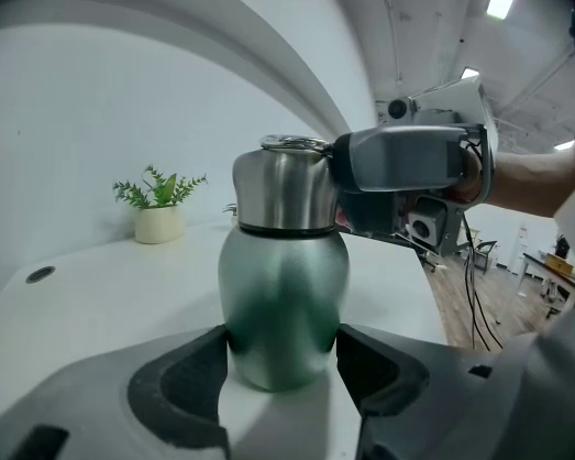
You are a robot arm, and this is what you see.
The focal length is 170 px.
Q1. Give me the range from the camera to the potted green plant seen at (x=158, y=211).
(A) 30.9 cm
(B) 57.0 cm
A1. (A) 30.9 cm

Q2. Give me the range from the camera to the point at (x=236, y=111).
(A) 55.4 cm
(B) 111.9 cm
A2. (A) 55.4 cm

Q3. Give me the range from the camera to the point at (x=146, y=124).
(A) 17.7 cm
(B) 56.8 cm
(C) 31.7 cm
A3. (C) 31.7 cm

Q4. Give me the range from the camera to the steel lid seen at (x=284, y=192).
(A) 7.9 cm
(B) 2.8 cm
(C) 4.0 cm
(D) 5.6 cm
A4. (D) 5.6 cm

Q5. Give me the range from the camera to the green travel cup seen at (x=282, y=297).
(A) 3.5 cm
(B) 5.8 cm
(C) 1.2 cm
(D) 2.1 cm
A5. (B) 5.8 cm

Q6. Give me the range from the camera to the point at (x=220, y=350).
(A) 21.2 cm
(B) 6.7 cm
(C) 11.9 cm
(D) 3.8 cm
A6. (B) 6.7 cm

